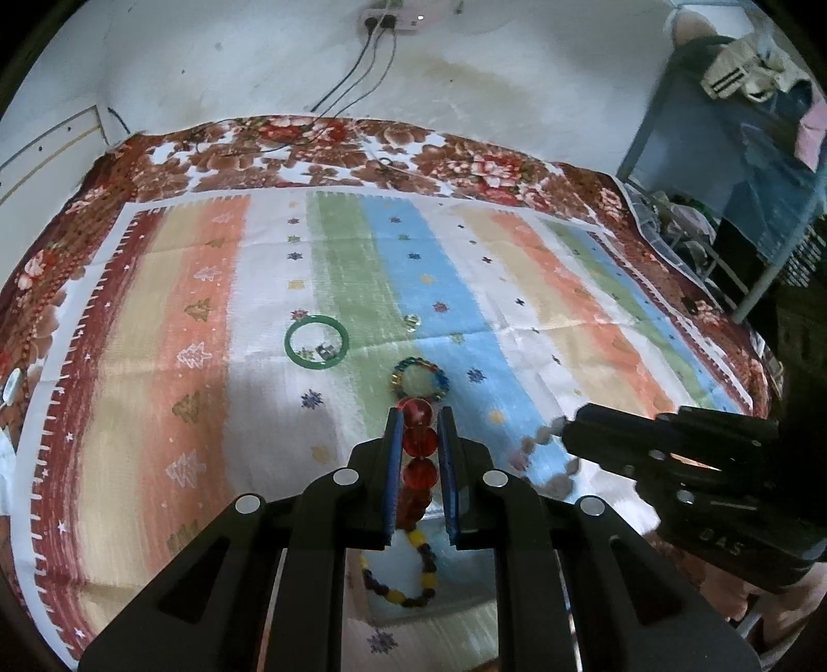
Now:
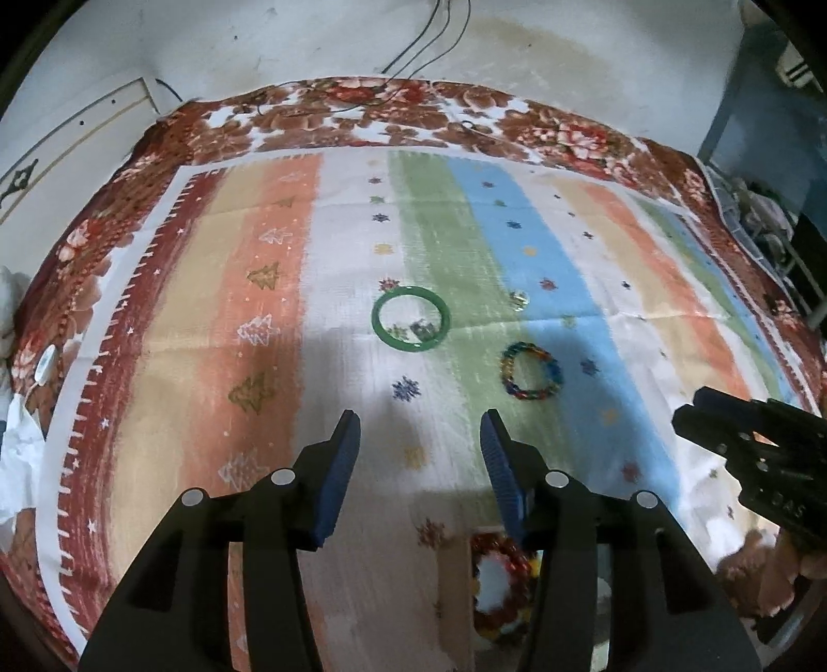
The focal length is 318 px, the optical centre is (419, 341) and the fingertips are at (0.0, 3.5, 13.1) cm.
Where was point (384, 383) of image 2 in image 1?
[294, 395]
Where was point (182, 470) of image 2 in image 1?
[138, 471]
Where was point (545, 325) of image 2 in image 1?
[434, 342]
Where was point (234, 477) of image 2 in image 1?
[179, 474]
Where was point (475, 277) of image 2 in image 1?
[374, 305]
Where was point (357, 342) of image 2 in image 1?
[273, 363]
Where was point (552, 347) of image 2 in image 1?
[440, 360]
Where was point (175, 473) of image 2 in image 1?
[132, 475]
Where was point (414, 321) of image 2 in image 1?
[319, 344]
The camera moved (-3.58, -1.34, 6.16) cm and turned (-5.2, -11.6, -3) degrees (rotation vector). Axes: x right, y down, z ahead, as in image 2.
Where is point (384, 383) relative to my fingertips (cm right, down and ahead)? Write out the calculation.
Same point in image 1: (294, 395)
Lens distortion: too large to triangulate
Estimated depth ≈ 26.2 cm
Right of the camera = (x - centre x) × depth / focal length = (384 - 419) × 26.2 / 318 = -2.9 cm
Down from the camera = (y - centre y) × depth / focal length = (383 - 341) × 26.2 / 318 = 3.5 cm
Offset = (right, down, depth) - fingertips = (-2.9, 3.5, 26.2) - (0.0, 3.5, 13.1) = (-2.9, 0.0, 13.1) cm
Would the fingertips close on that exact spot? no
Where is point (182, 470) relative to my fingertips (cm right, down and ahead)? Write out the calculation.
Same point in image 1: (138, 471)
Lens distortion: too large to triangulate
Estimated depth ≈ 18.3 cm
Right of the camera ≈ -18.6 cm
Down from the camera ≈ 10.1 cm
Offset = (right, down, depth) - fingertips = (-18.6, 10.1, 18.3) - (0.0, 3.5, 13.1) = (-18.6, 6.6, 5.2) cm
Would the fingertips close on that exact spot? no
